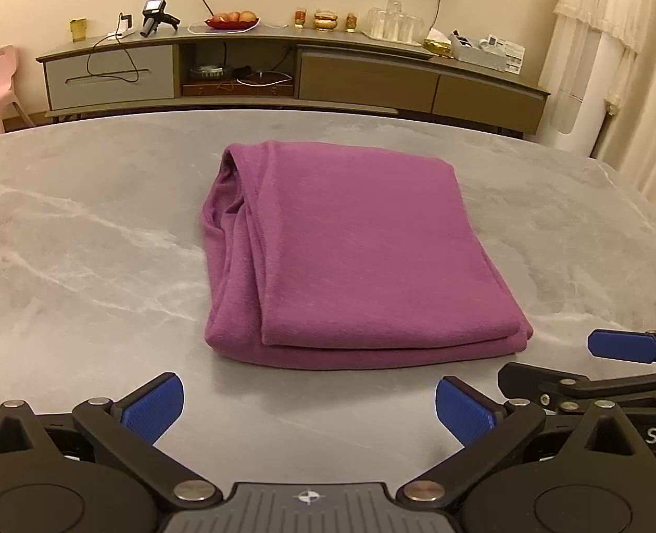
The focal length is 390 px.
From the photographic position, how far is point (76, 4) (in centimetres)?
131.3

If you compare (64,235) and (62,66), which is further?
(62,66)

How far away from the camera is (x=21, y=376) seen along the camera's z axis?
0.634ft

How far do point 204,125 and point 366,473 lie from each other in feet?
1.619

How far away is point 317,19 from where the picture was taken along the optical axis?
5.120 ft

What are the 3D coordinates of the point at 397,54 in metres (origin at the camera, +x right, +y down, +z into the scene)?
(0.297, -0.889, 1.451)

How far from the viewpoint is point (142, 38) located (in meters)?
1.271

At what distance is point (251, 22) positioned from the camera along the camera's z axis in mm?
1440

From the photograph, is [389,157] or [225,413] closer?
[225,413]

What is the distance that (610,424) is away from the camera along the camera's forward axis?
0.072m

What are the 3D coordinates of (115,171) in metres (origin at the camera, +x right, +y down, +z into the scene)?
(-0.244, -0.114, 0.397)

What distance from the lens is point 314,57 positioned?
140.5 centimetres

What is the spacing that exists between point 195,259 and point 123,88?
1.513 meters

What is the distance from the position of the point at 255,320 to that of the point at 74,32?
6.762 feet

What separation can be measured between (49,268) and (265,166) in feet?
0.668

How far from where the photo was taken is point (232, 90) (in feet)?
4.902

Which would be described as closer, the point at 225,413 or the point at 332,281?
the point at 225,413

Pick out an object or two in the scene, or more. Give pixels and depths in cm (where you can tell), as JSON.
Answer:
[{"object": "sideboard", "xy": [292, 72]}, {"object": "grey marbled table", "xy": [53, 249], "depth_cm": 28.8}]
